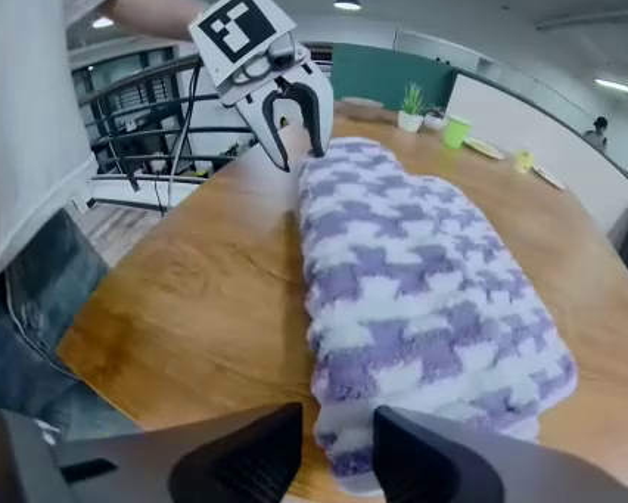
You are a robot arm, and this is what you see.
At what distance from the camera does the surface at <286, 306> appear? I need it in meters. Roughly is fine.
about 0.18m
Who's farther from the camera here, the surface at <279, 258> or the surface at <192, 208>?
the surface at <192, 208>
How far from the camera would you say the surface at <466, 146> is? I need it in meters. Roughly is fine.
about 0.57m
Does the surface at <330, 248> lie beyond 0.22m of the camera?
no
Report the point-to-point distance between the surface at <286, 306> and the surface at <279, 258>. I need it in meters. Roughly is fine.
about 0.05m
Please compare the surface at <170, 338> and the surface at <460, 123> and say which is nearer to the camera.
the surface at <170, 338>
what's the real distance the surface at <330, 248> to the surface at <460, 123>
I need it in meters. Roughly is fine.
about 0.61m
